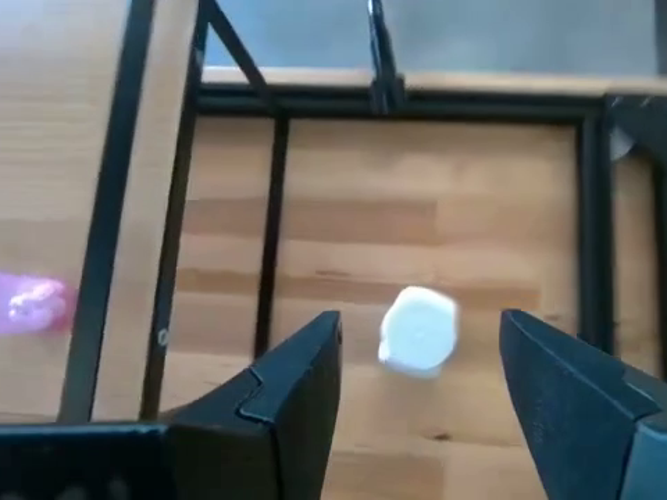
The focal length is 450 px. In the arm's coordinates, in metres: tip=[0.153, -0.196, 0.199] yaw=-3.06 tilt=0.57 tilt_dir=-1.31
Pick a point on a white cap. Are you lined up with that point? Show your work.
White cap: at (418, 328)
Where the gripper would land: (434, 334)
Gap right in the image ≈ -0.008 m
Gap up in the image ≈ 0.003 m
Image right, in the arm's axes = (cos(yaw), sin(yaw)) = (cos(-3.06), sin(-3.06)) = (-0.997, -0.082)
Image up, in the arm's axes = (-sin(yaw), cos(yaw)) = (0.082, -0.997)
Move = gap right × image right + gap up × image up = -0.008 × (-0.997, -0.082) + 0.003 × (0.082, -0.997) = (0.008, -0.002) m
Goal = tip + move = (0.153, -0.196) + (0.008, -0.002) = (0.161, -0.198) m
Distance to move = √(0.008² + (-0.002)²) = 0.008 m
Lined up (within 0.02 m)? 0.008 < 0.02, so yes
